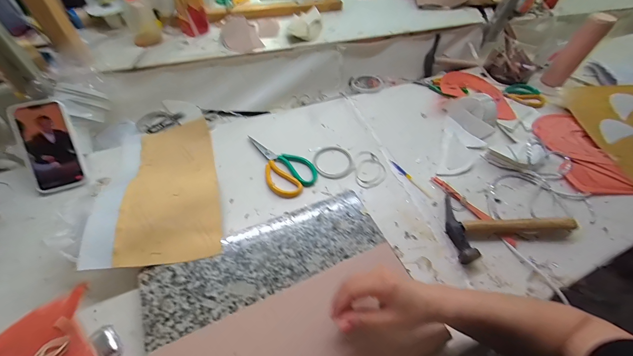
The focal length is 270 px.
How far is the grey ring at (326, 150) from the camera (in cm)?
59.1
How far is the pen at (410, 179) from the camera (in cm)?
57.5
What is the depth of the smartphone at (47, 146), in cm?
50.8
